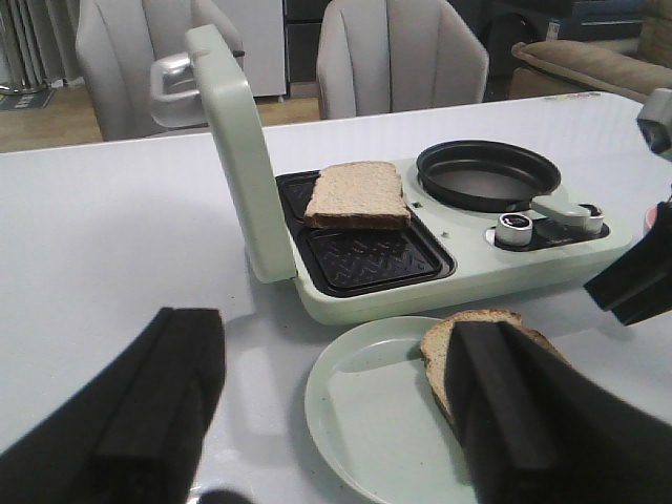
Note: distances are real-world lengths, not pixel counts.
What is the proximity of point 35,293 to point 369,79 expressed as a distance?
3.590 feet

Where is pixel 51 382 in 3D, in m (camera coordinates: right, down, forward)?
(-0.236, 0.128, 0.431)

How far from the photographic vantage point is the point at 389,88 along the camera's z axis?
147.2 centimetres

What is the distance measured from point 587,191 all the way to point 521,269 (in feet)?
1.062

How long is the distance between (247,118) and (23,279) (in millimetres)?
373

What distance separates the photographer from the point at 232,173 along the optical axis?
1.138ft

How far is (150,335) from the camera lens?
9.9 centimetres

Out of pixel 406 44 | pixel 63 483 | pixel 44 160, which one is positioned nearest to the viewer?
pixel 63 483

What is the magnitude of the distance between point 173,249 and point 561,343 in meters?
0.422

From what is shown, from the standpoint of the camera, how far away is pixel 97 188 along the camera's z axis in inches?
28.78

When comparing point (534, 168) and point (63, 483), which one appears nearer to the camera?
point (63, 483)

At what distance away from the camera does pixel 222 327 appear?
109mm

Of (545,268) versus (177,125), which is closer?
(177,125)

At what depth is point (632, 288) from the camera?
344 mm

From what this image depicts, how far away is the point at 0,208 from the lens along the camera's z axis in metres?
0.680

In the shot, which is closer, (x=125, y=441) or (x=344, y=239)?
(x=125, y=441)

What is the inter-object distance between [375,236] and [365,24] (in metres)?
1.035

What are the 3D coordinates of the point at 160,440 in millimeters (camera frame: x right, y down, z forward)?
(-25, 30, 74)

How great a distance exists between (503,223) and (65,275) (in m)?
0.459

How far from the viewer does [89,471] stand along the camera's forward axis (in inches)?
2.70

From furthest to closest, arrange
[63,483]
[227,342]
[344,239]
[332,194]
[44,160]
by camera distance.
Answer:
[44,160] → [332,194] → [344,239] → [227,342] → [63,483]

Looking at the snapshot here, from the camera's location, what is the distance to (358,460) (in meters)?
0.365

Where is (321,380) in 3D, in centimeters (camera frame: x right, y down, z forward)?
(-1.2, 12.3, 41.8)
